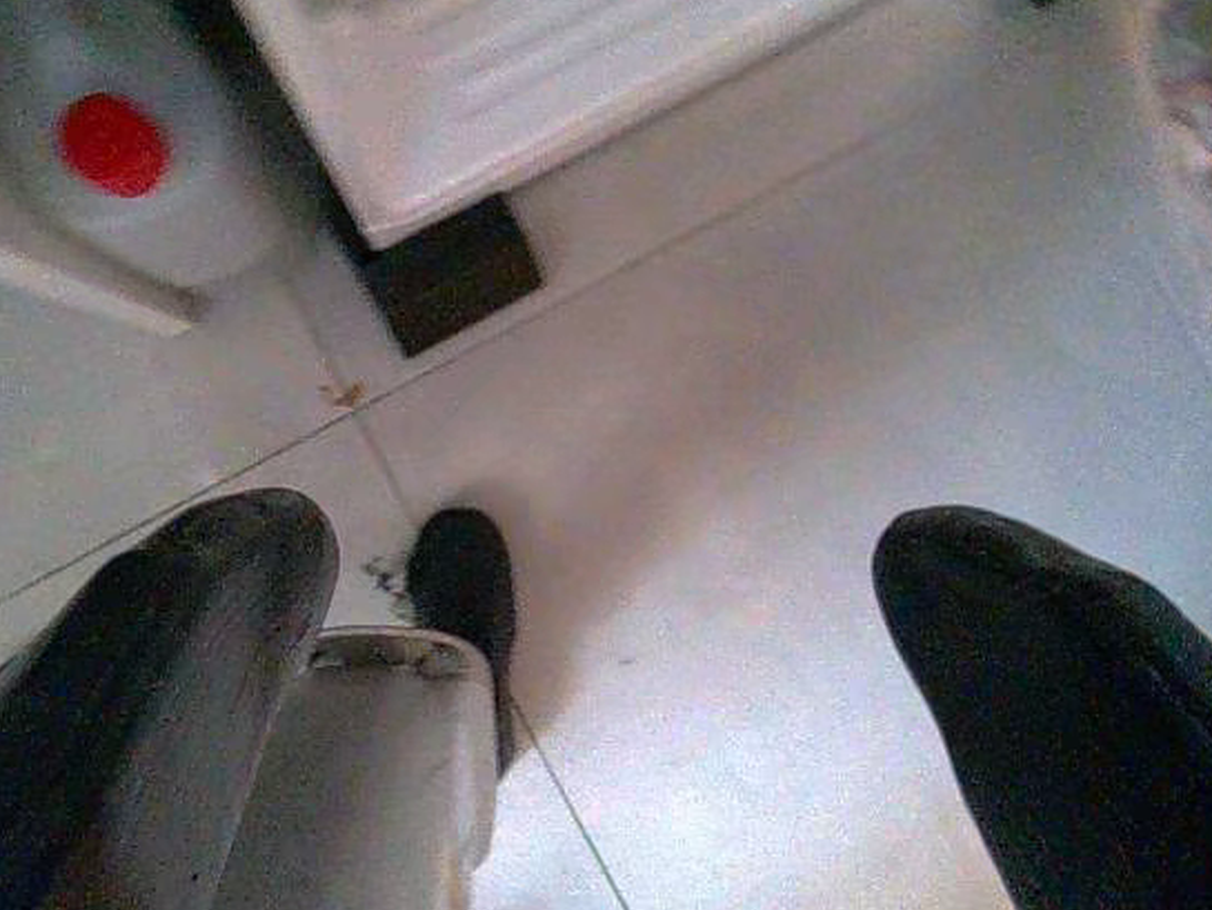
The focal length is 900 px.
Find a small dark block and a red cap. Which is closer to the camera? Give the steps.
Small dark block: at (454, 268), depth ≈ 58.1 cm
Red cap: at (121, 136), depth ≈ 37.8 cm
Depths: 37.8 < 58.1
Closer: red cap
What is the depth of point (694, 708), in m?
0.648
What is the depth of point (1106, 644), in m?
0.069
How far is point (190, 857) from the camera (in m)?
0.070
